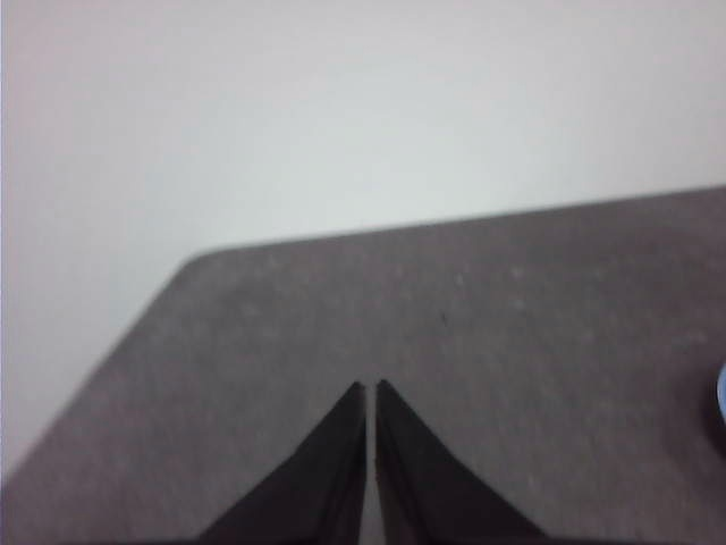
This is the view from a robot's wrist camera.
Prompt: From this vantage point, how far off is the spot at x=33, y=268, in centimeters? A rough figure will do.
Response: around 76 centimeters

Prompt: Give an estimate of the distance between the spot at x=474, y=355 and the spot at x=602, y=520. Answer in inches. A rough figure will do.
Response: around 7 inches

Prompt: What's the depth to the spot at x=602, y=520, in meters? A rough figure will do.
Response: around 0.29 meters

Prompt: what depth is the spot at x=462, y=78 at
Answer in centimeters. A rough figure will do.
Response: around 67 centimeters

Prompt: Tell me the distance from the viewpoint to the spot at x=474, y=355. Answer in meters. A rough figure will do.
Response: around 0.45 meters

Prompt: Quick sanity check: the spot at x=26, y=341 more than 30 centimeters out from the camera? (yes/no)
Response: yes

